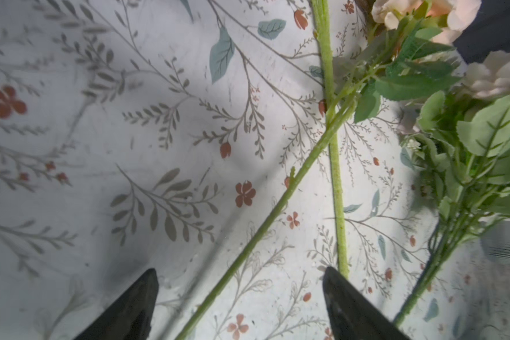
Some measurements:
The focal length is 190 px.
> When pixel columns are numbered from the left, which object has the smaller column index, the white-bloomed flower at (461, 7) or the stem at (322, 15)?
the stem
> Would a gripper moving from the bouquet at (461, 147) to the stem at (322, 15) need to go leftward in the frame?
yes
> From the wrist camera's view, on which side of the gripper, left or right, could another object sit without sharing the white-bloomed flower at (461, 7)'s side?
left
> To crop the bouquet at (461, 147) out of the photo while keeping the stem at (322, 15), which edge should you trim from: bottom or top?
bottom
